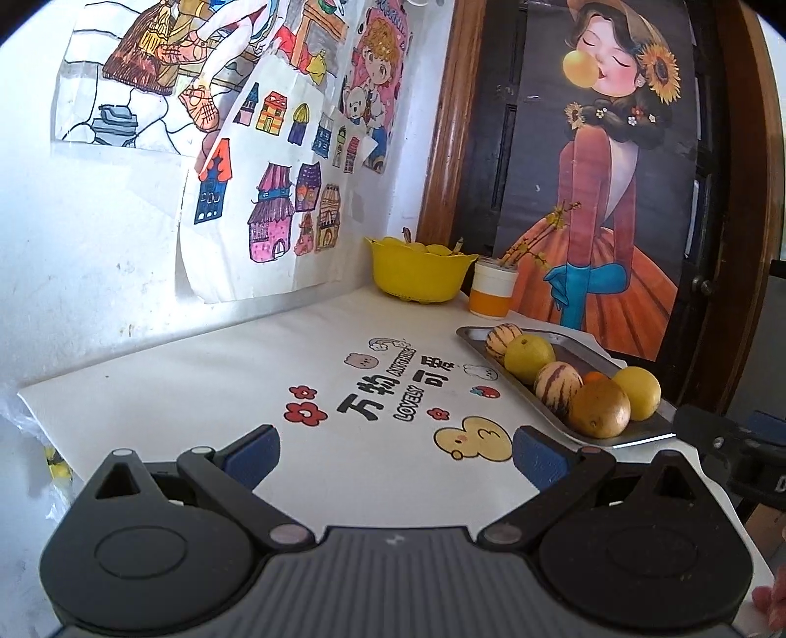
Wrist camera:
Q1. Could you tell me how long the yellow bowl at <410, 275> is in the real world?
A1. 164 mm.

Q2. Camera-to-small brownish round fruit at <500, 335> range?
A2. 406 mm.

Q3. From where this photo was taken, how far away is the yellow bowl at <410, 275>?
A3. 617 mm.

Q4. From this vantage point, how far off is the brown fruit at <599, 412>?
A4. 255 mm.

